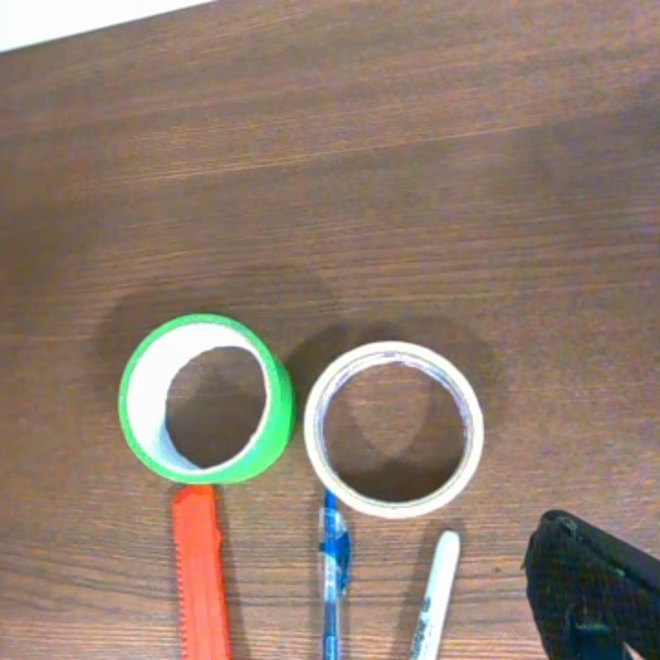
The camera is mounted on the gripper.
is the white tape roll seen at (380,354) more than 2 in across Yes.
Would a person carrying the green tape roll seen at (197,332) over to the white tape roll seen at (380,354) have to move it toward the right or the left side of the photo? Right.
